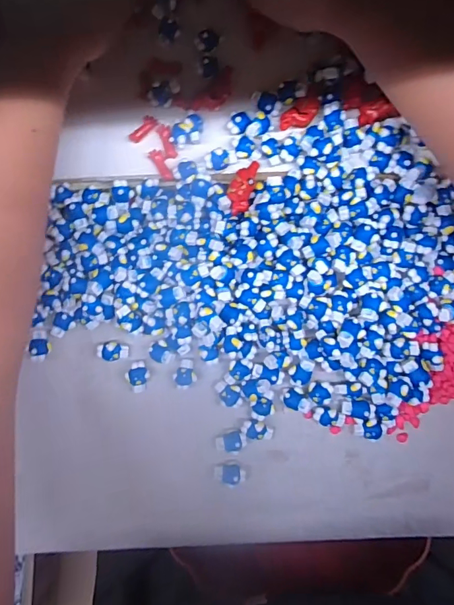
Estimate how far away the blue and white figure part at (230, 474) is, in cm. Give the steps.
Endpoints: (214, 475), (246, 475)
Real size ≈ 2.2 cm
Size in pixels = 246 − 214 = 32 px
Focal length ≈ 440 px
Distance = focal length × real size ÷ size in pixels = 440 × 2.2 ÷ 32 = 30.3 cm
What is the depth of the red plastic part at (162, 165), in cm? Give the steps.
Endpoints: (153, 150), (171, 181)
Real size ≈ 2.5 cm
Size in pixels = √((171 − 153)² + (181 − 150)²) = 36 px
Distance = focal length × real size ÷ size in pixels = 440 × 2.5 ÷ 36 = 30.6 cm
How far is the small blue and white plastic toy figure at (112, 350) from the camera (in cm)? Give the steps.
Endpoints: (96, 351), (129, 351)
Real size ≈ 2.3 cm
Size in pixels = 129 − 96 = 33 px
Distance = focal length × real size ÷ size in pixels = 440 × 2.3 ÷ 33 = 30.7 cm
